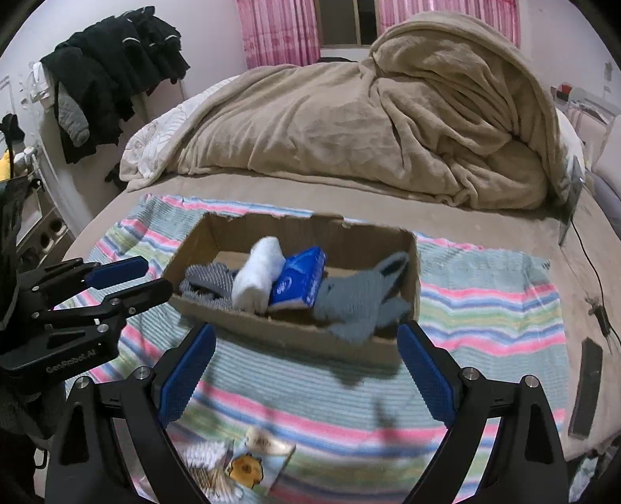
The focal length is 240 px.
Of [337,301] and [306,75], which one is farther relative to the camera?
[306,75]

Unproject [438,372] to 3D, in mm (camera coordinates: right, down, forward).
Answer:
(47, 44, 72)

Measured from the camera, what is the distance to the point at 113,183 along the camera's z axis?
133.4 cm

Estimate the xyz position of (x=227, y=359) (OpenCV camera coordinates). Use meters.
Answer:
(-0.084, 0.111, 0.222)

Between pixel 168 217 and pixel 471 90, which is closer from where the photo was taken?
pixel 471 90

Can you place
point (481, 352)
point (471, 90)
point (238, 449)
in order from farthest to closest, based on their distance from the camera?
point (471, 90), point (481, 352), point (238, 449)

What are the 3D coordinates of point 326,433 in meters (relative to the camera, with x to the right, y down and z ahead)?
(0.016, 0.167, 0.178)

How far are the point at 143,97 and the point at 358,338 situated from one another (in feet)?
6.135

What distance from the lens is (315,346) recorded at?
197 millimetres

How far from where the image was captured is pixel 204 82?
68.61 inches

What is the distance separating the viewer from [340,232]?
0.256 metres

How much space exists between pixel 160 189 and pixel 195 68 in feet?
6.320

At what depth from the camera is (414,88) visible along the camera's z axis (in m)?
0.355

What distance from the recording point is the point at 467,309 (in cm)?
24.3

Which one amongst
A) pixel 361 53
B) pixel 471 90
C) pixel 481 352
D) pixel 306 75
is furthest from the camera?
pixel 361 53

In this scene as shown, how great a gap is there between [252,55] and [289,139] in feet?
8.987

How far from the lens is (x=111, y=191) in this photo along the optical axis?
1329mm

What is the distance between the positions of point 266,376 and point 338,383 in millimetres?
69

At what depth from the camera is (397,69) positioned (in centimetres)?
37.6

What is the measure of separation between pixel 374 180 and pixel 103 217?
0.742m

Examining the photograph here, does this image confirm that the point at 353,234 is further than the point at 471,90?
No

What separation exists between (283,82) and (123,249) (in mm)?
580

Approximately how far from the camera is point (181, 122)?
57.2cm
